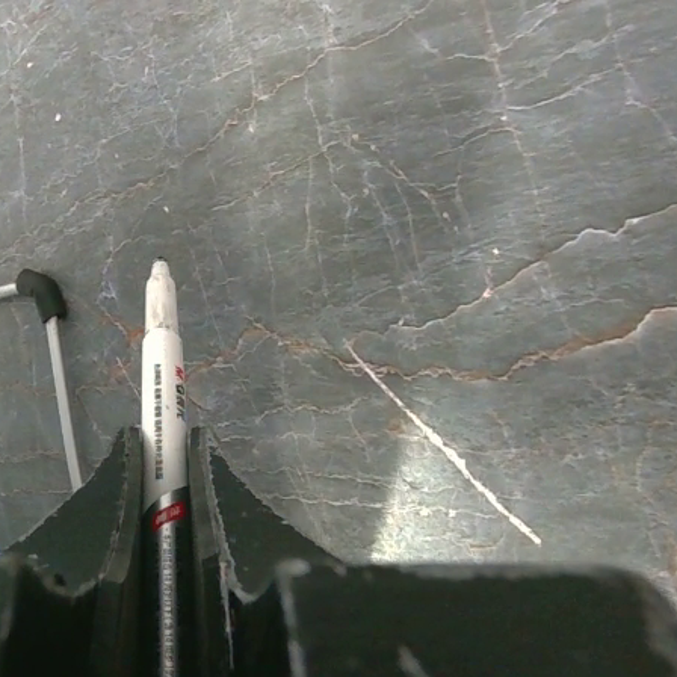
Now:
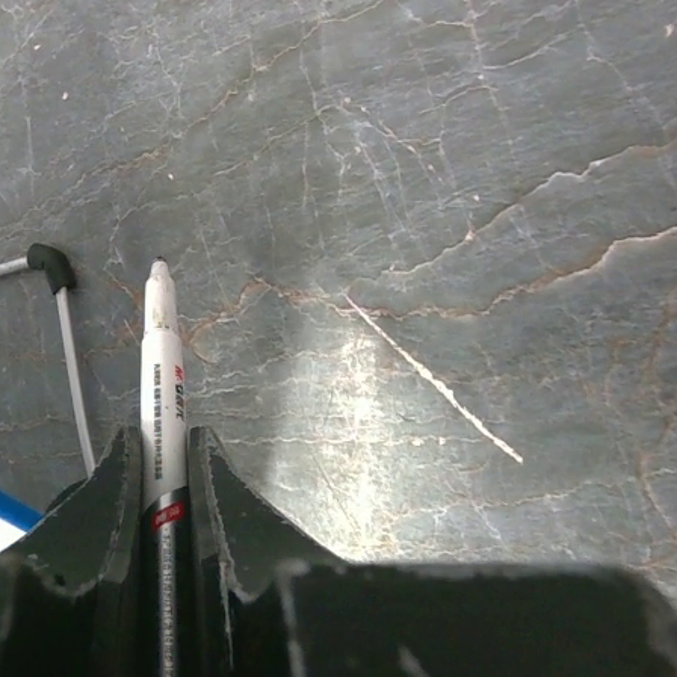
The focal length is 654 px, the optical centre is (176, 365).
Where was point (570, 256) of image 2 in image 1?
[600, 322]
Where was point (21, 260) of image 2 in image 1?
[12, 286]
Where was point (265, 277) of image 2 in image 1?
[264, 323]
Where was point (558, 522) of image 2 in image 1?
hidden
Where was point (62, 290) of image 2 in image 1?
[53, 320]
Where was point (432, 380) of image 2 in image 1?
[443, 446]
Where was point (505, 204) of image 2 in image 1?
[528, 261]
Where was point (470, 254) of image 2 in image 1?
[488, 313]
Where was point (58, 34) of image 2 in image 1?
[51, 51]
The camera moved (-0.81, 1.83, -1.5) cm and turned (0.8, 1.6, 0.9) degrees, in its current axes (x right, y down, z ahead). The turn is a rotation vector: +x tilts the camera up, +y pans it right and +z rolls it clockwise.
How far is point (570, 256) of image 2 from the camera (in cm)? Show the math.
In image 1: (600, 322)
Lens distortion: small
Corrected for the turn = (600, 322) rotated by (-0.8, -1.6, -0.9) degrees = (574, 325)
Shift in y = 325 - 256 = 69 px
Pixels from centre = 325 - 365 = -40 px
Depth = (focal length · move down - pixels from centre · move ahead) / shift = (654 · 1.83 - (-40) · (-1.5)) / 69 = (1196.82 - 60) / 69 = 1136.82 / 69 = 16.5 cm
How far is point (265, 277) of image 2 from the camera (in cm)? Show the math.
In image 1: (264, 323)
Lens distortion: small
Corrected for the turn = (264, 323) rotated by (-0.8, -1.6, -0.9) degrees = (245, 331)
Shift in y = 331 - 277 = 54 px
Pixels from centre = 331 - 365 = -34 px
Depth = (focal length · move down - pixels from centre · move ahead) / shift = (654 · 1.83 - (-34) · (-1.5)) / 54 = (1196.82 - 51) / 54 = 1145.82 / 54 = 21.2 cm
